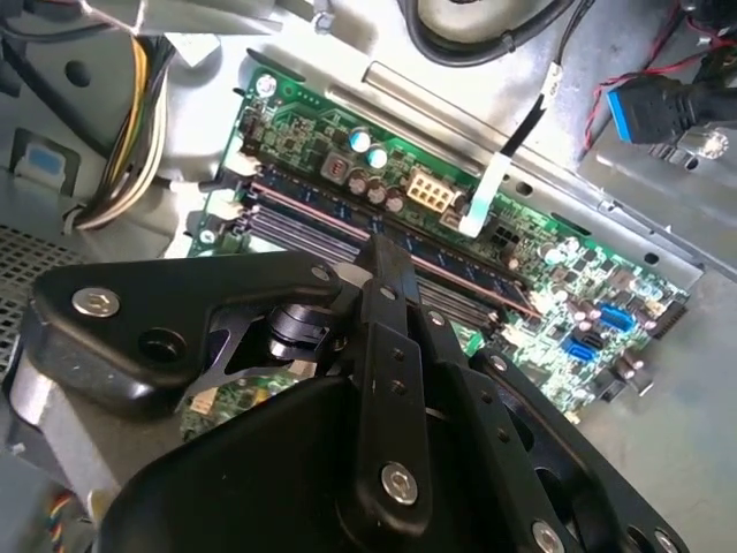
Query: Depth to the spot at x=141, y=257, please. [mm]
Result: 196mm
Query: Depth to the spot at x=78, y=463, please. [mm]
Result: 62mm
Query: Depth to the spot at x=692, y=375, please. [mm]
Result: 227mm
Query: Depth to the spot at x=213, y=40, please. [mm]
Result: 154mm
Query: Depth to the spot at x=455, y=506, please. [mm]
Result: 70mm
